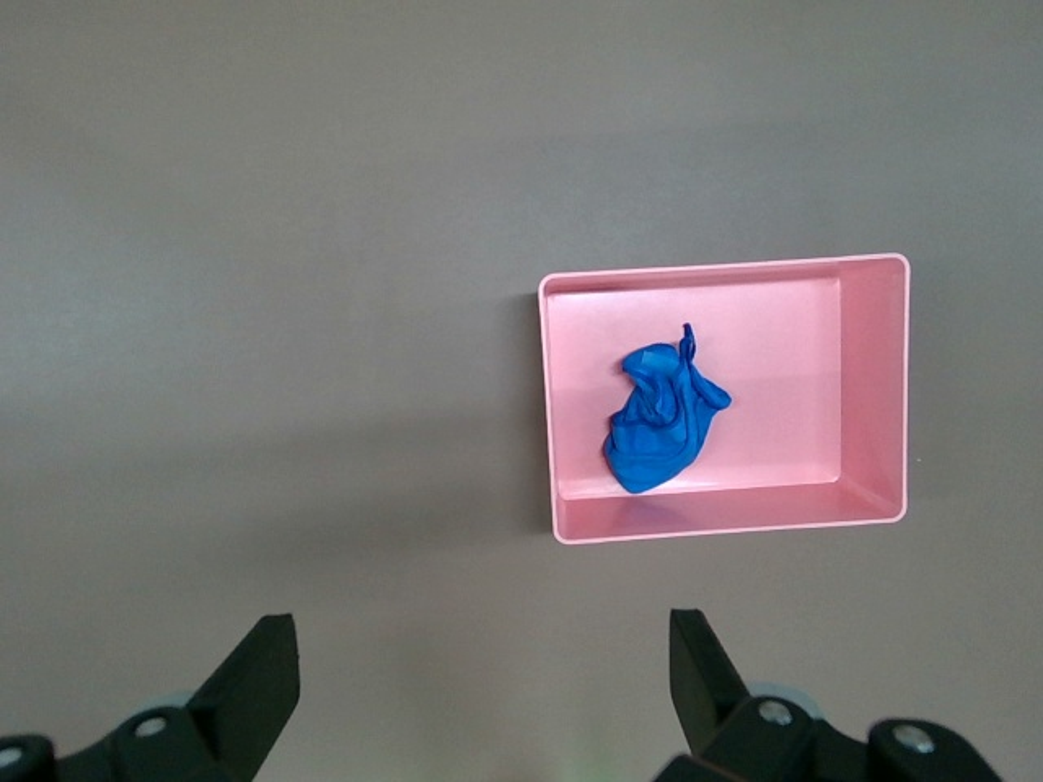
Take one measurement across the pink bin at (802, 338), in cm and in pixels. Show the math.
True size: about 33.3 cm
Edge pixels: (546, 410), (907, 388)
Size in pixels = sqrt((907 - 546)^2 + (410 - 388)^2) = 362 px
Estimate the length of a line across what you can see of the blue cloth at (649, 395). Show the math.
True size: about 12.7 cm
Edge pixels: (627, 355), (688, 465)
Size in pixels = sqrt((688 - 627)^2 + (465 - 355)^2) = 126 px
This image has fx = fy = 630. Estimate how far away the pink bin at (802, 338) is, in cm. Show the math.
Distance = focal length * true size / size in pixels = 630 * 33.3 / 362 = 58.0 cm
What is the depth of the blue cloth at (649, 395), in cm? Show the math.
Distance = focal length * true size / size in pixels = 630 * 12.7 / 126 = 63.5 cm
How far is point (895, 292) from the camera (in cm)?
55.5
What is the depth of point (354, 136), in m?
0.611
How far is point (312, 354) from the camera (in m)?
0.640
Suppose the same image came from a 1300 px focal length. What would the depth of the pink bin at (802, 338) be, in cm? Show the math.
Distance = focal length * true size / size in pixels = 1300 * 33.3 / 362 = 119.6 cm
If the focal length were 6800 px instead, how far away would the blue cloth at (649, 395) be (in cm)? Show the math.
Distance = focal length * true size / size in pixels = 6800 * 12.7 / 126 = 685.4 cm
